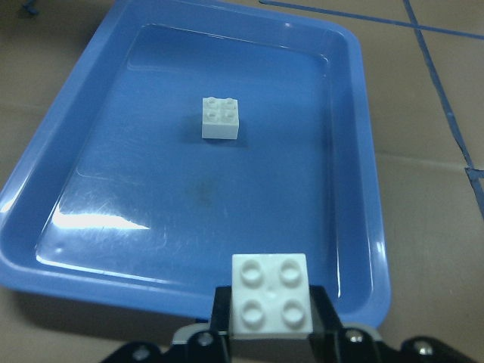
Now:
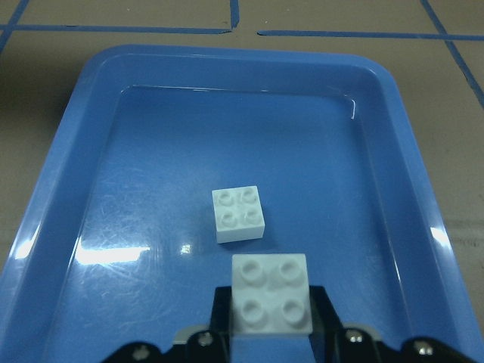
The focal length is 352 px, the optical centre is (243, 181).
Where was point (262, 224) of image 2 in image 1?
[236, 124]
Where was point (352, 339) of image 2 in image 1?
on the gripper
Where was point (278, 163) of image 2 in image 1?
[258, 94]
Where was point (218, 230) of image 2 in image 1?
[204, 123]
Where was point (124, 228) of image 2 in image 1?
[133, 118]
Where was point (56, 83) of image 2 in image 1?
[90, 14]
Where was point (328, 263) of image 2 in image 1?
[283, 162]
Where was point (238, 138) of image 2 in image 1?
[230, 72]
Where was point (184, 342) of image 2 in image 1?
on the gripper
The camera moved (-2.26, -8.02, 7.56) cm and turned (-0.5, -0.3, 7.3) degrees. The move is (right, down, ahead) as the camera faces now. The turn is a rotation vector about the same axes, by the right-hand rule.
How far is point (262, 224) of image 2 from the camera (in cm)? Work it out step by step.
In image 1: (236, 124)
Lens distortion: small
With the camera's turn undone = (236, 124) rotated by (0.5, 0.3, -7.3) degrees = (230, 122)
Parallax in y = 122 − 224 = -102 px
Pixels from centre = 122 − 181 = -59 px
Depth = (focal length × move down − pixels from centre × move ahead) / parallax = (352 × (-8.02) − (-59) × 7.56) / (-102) = (-2823.04 − (-446.04)) / (-102) = -2377 / (-102) = 23.3 cm
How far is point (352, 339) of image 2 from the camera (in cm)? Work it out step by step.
In image 1: it moves with the camera, so can't triangulate
Depth ≈ 11.1 cm
